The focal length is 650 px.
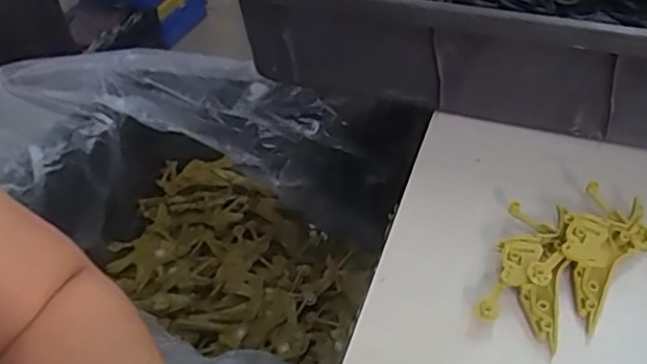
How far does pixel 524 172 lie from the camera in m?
0.44

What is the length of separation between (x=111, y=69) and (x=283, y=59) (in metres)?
0.32

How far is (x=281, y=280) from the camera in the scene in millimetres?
760

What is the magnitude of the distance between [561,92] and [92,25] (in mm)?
1942

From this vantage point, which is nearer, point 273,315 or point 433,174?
point 433,174

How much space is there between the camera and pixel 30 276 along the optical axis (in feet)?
1.01

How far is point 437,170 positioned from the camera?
0.45 meters

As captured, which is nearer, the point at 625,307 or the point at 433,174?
the point at 625,307

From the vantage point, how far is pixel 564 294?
34.6 cm

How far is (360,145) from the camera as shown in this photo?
30.10 inches

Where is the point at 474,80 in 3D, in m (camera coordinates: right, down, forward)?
(0.111, -0.075, 0.465)

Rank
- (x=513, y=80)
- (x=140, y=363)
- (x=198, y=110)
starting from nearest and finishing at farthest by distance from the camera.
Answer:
1. (x=140, y=363)
2. (x=513, y=80)
3. (x=198, y=110)

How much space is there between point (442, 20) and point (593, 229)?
17.2cm

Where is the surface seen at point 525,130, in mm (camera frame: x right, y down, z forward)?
(153, -39, 473)

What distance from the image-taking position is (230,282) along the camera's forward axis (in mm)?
805

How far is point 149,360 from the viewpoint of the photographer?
31.4 cm

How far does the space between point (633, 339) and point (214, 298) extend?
1.865 ft

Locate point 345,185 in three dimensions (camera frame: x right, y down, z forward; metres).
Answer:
(0.030, 0.004, 0.821)

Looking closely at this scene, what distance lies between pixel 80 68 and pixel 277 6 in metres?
0.37

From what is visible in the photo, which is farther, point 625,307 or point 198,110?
point 198,110

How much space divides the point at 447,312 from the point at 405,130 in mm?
402

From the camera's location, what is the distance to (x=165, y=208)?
0.88 metres

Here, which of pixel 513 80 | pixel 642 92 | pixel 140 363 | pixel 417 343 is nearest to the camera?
pixel 140 363
